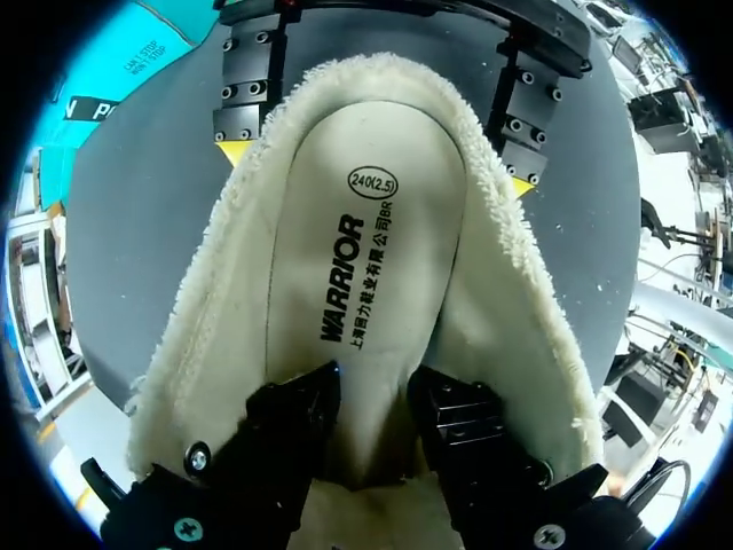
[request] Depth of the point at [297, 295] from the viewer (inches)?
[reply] Around 3.5 inches.
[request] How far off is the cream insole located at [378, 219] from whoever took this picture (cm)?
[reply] Roughly 8.2 centimetres.
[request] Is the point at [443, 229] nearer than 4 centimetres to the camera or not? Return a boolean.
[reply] False
